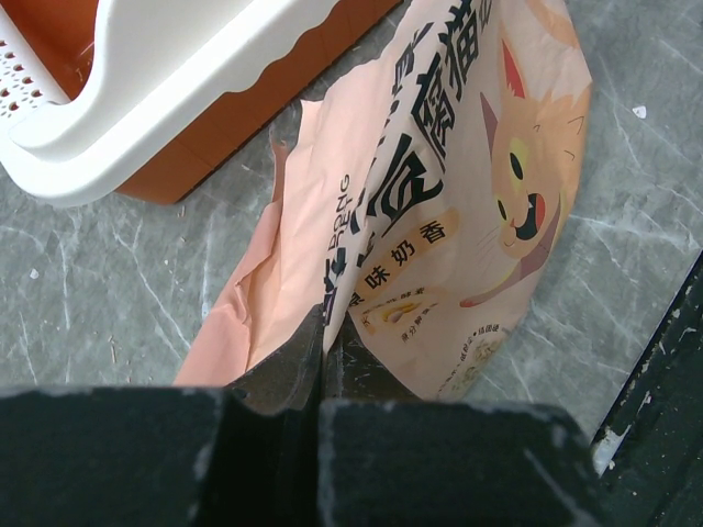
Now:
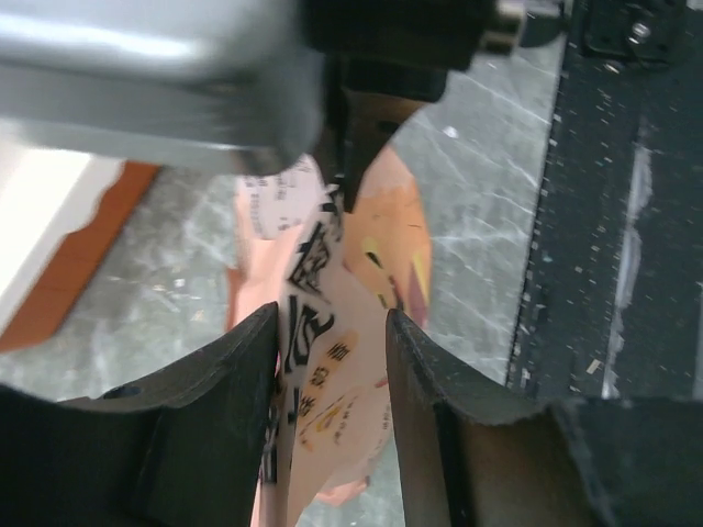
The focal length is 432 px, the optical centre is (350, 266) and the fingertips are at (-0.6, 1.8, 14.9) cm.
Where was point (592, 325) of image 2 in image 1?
out of view
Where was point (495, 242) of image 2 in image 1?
[657, 242]
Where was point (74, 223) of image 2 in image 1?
[238, 84]
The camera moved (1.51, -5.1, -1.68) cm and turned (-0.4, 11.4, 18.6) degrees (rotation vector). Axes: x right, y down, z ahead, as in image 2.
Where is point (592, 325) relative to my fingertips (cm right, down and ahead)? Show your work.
Match in image 1: out of view, so can't triangulate
Depth by eye ≈ 29.8 cm
Right of the camera ≈ 16.9 cm
Down from the camera ≈ 4.1 cm
Offset = (right, down, depth) - fingertips = (16.9, 4.1, 29.8) - (-0.6, 1.8, 14.9) = (17.5, 2.3, 14.9) cm
If I closed now, would that point be between the fingertips? no
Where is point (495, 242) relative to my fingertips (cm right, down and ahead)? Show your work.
Match in image 1: (657, 242)
Lens distortion: small
Corrected for the turn = (657, 242) rotated by (0.4, -11.4, -18.6) degrees = (523, 168)
Parallax in y = 168 - 242 = -74 px
Pixels from centre = 168 - 266 = -98 px
Depth = (focal length · move down - pixels from centre · move ahead) / parallax = (432 · (-5.1) - (-98) · (-1.68)) / (-74) = (-2203.2 - 164.64) / (-74) = -2367.84 / (-74) = 32.0 cm
Right of the camera = (x - centre x) · depth / focal length = (495 - 350) · 32.0 / 432 = 10.7 cm
Down from the camera = (y - centre y) · depth / focal length = (242 - 266) · 32.0 / 432 = -1.8 cm
Offset = (right, down, depth) - fingertips = (10.7, -1.8, 32.0) - (-0.6, 1.8, 14.9) = (11.3, -3.6, 17.1) cm
If I closed now, would that point be between the fingertips? no
